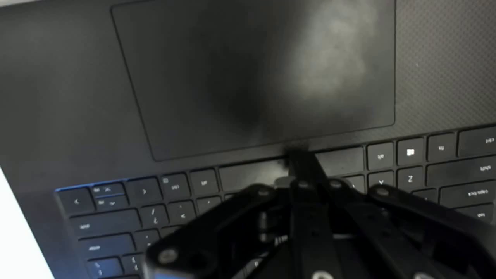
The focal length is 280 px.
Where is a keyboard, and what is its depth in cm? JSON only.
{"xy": [108, 221], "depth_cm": 18.4}
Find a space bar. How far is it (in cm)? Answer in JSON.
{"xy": [252, 172], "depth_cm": 17.5}
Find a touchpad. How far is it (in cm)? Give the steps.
Pixel: (264, 74)
Edges: (132, 84), (391, 44)
Span in the image = √((391 - 132)² + (84 - 44)²) = 262 px
Actual span ≈ 14.2 cm
Distance = focal length × actual span / span in the image = 280 × 14.2 / 262 = 15.2 cm
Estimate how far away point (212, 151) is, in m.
0.170
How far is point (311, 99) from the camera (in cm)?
16.2
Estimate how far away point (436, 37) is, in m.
0.153
